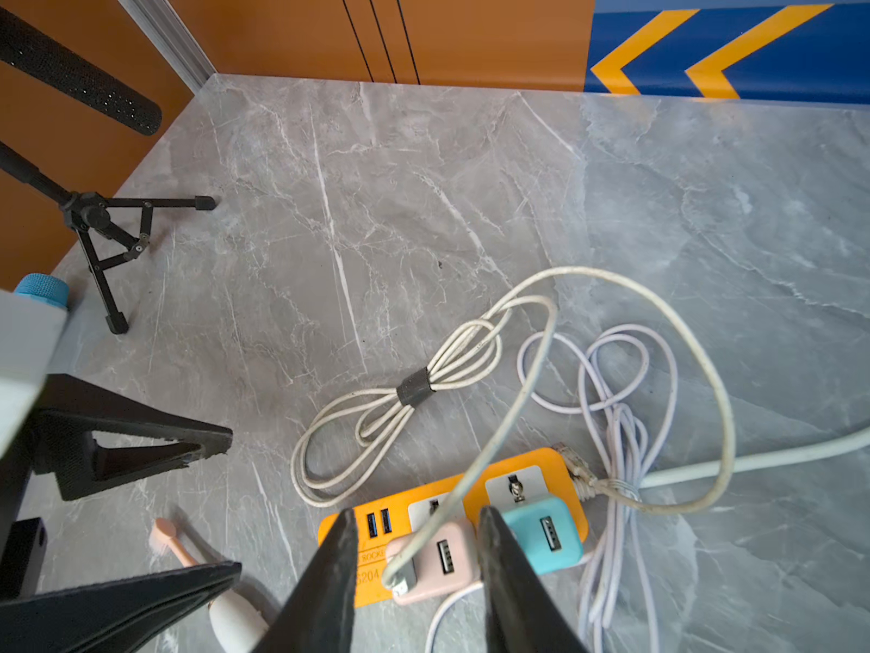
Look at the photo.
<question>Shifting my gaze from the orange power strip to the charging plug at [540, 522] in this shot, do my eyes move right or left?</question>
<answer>right</answer>
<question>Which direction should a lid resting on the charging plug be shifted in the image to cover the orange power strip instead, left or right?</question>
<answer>left</answer>
